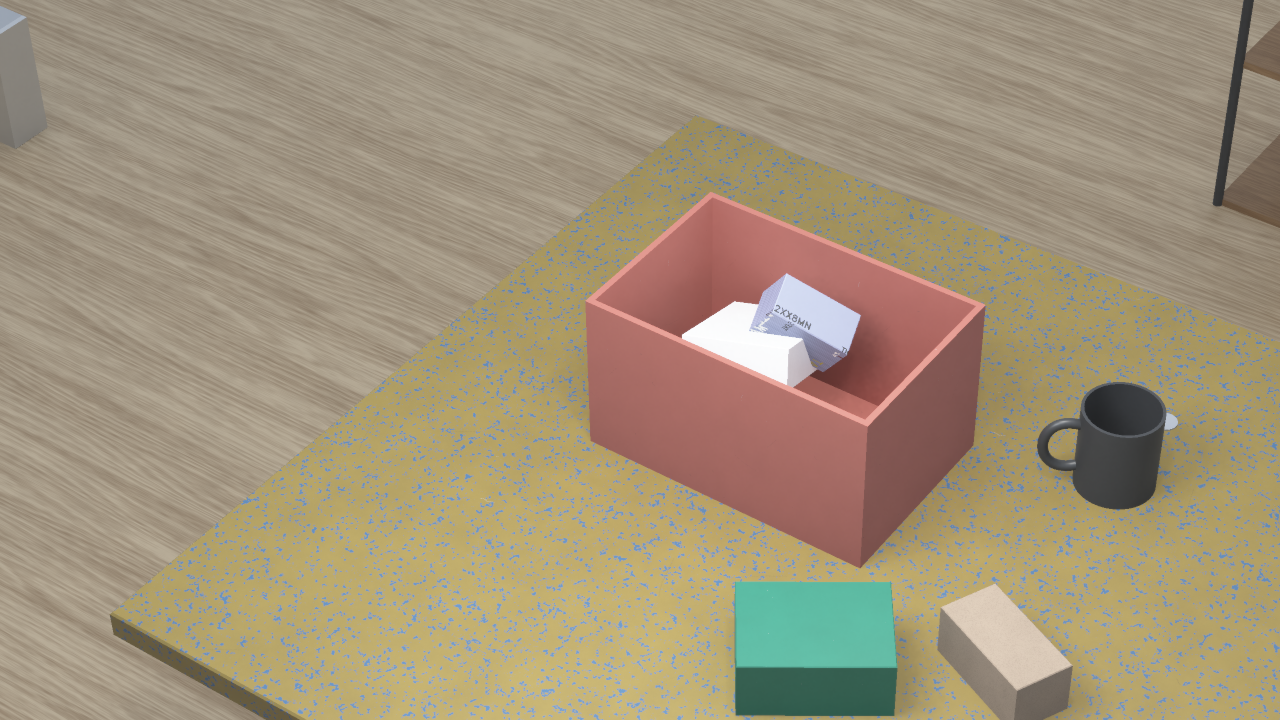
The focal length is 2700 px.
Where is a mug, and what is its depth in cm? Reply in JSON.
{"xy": [1113, 445], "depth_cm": 241.7}
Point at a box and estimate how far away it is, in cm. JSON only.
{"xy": [1004, 656], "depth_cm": 225.4}
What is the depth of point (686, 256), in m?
2.556
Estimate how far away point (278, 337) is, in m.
3.715
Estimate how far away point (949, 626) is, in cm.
229.7
